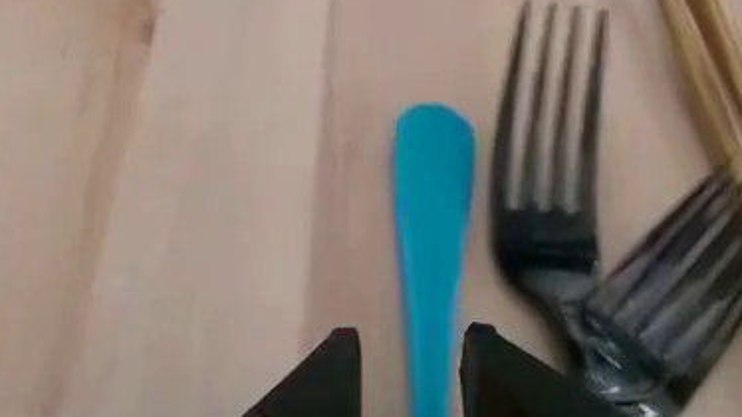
gripper advance to level with the teal handle at (429, 308): 1 inch.
